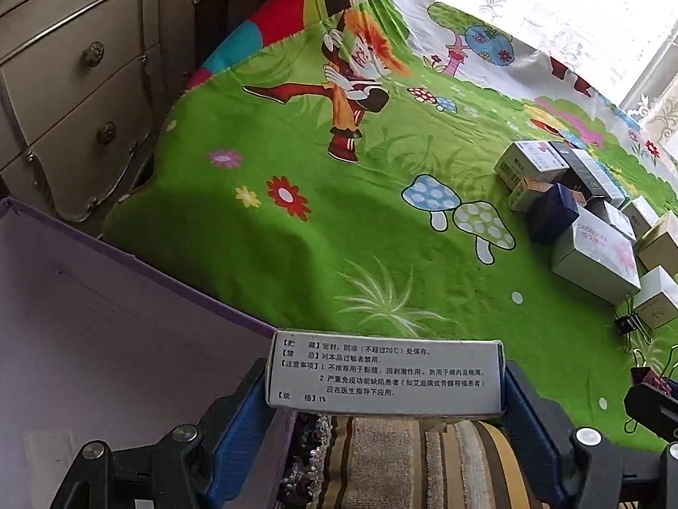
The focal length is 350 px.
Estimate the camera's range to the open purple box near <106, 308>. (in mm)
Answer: 241 mm.
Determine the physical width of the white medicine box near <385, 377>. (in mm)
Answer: 23 mm.
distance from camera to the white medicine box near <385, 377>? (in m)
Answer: 0.099 m.
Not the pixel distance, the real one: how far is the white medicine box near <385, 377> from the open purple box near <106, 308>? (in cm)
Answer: 28.8 cm.
